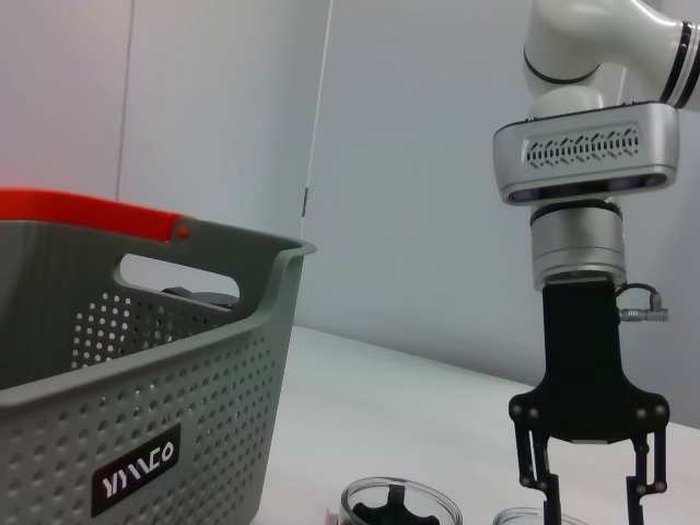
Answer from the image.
* **the spot at pixel (459, 222) distance from viewpoint (centimeters):** 90.9
* **camera range to the spot at pixel (162, 284) (centimeters):** 74.5
* **range to the spot at pixel (461, 42) (centimeters):** 88.0
* **lens-to-spot at pixel (322, 441) distance (centimeters):** 60.7
